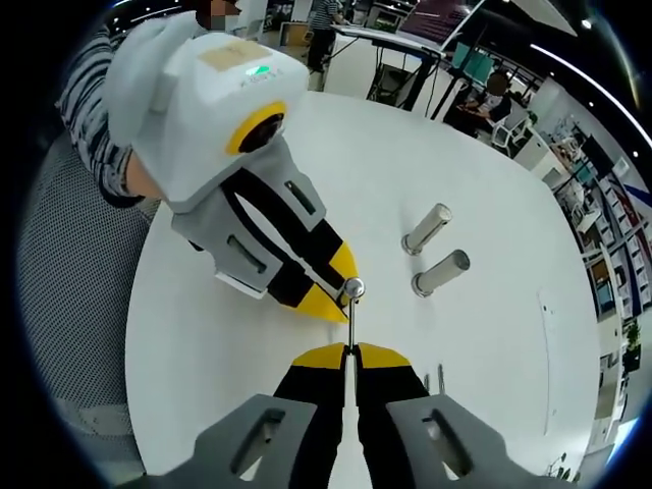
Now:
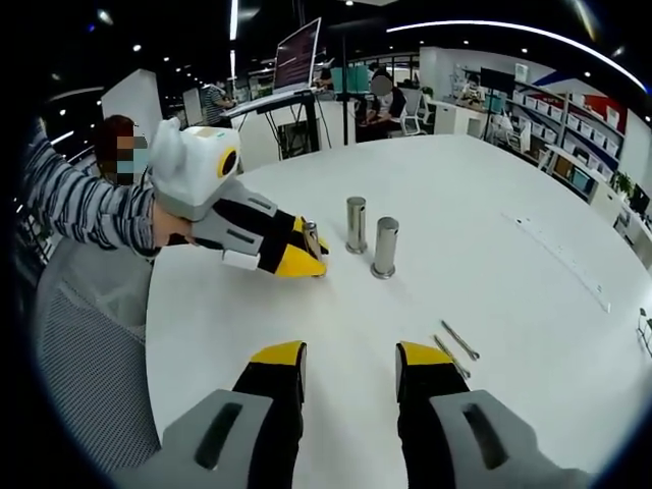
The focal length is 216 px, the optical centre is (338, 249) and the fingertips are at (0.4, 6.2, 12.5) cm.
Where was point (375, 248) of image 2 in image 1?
[432, 266]
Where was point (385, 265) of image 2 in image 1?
[428, 285]
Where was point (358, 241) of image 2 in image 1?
[418, 244]
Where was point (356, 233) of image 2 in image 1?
[422, 236]
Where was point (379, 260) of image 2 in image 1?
[427, 278]
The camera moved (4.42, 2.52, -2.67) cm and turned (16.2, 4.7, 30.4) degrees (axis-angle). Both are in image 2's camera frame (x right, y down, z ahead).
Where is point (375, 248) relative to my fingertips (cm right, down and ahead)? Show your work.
Match in image 1: (432, 266)
Lens distortion: too large to triangulate
Depth ≈ 20.9 cm
Right of the camera = (x - centre x) · depth / focal length = (375 - 338) · 20.9 / 216 = 3.6 cm
Down from the camera = (y - centre y) · depth / focal length = (248 - 249) · 20.9 / 216 = -0.1 cm
From the fingertips = (right, down, depth) - fingertips = (3.6, -0.1, 20.9) - (0.4, 6.2, 12.5) = (3.2, -6.3, 8.4) cm
If I closed now, would that point be between the fingertips? no
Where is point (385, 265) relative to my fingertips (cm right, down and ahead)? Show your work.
Match in image 1: (428, 285)
Lens distortion: too large to triangulate
Depth ≈ 21.1 cm
Right of the camera = (x - centre x) · depth / focal length = (385 - 338) · 21.1 / 216 = 4.6 cm
Down from the camera = (y - centre y) · depth / focal length = (265 - 249) · 21.1 / 216 = 1.6 cm
From the fingertips = (right, down, depth) - fingertips = (4.6, 1.6, 21.1) - (0.4, 6.2, 12.5) = (4.2, -4.6, 8.6) cm
If I closed now, would that point be between the fingertips? no
